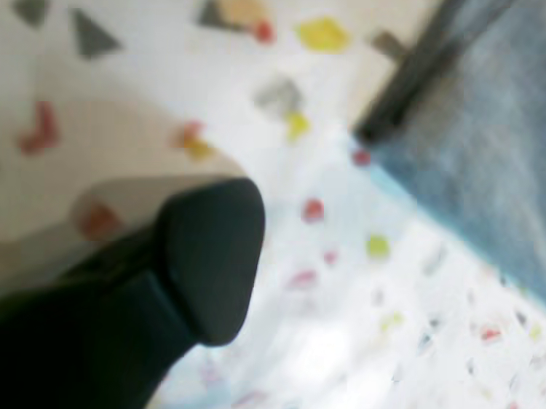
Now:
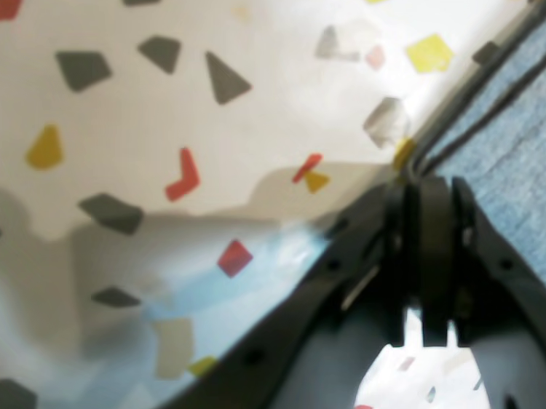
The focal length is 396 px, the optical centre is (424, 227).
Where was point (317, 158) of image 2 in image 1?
[198, 126]
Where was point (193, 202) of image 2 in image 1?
[50, 158]
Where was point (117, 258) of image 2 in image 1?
out of view
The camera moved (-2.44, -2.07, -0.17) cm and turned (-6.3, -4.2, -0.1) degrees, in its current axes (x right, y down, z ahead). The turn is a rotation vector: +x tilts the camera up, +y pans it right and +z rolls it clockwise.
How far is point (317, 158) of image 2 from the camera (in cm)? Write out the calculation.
Same point in image 1: (198, 126)
Lens distortion: small
Corrected for the turn = (198, 126) rotated by (6.3, 4.2, 0.1) degrees = (228, 83)
Shift in x = 228 - 317 = -89 px
Pixels from centre = 228 - 424 = -196 px
Depth = (focal length * move right - pixels from centre * move ahead) / shift = (396 * (-2.44) - (-196) * (-0.17)) / (-89) = (-966.24 - 33.32) / (-89) = -999.56 / (-89) = 11.2 cm
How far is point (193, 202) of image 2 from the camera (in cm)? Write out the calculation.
Same point in image 1: (50, 158)
Lens distortion: too large to triangulate
Estimated depth ~ 10.0 cm
